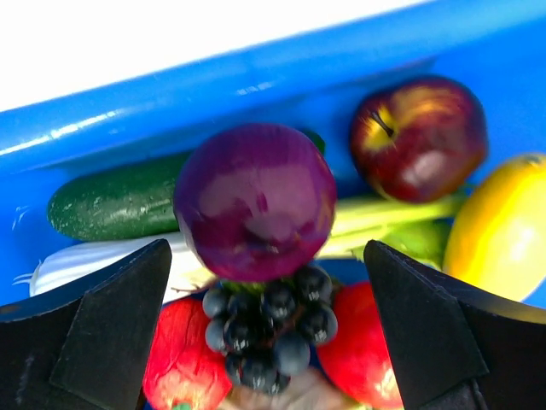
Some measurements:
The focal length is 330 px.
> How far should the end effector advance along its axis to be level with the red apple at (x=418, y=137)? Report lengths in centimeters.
6.0
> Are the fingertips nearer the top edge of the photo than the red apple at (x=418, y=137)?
no
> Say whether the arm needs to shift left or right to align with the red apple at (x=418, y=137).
right
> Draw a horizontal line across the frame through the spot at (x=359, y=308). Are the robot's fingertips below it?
no
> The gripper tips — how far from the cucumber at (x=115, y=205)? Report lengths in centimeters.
9.6
